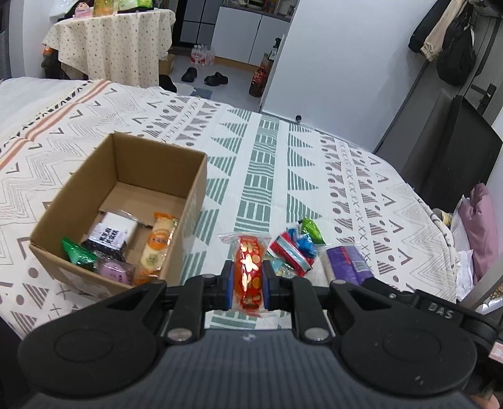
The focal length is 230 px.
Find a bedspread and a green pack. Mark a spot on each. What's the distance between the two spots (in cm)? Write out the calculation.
Bedspread: pixel (267, 164), depth ≈ 49.1 cm
Green pack: pixel (311, 231), depth ≈ 35.7 cm
Difference in the image plane ≈ 14.3 cm
Depth difference = 49.1 - 35.7 = 13.4 cm
Distance = √(difference in the image plane² + depth difference²) = √(14.3² + 13.4²) = 19.6 cm
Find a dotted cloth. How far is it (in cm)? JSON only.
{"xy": [110, 41], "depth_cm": 57.4}
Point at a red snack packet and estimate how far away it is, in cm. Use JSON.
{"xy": [248, 267], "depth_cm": 13.3}
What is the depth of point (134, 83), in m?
0.749
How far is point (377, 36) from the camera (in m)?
0.973
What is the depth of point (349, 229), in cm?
41.9
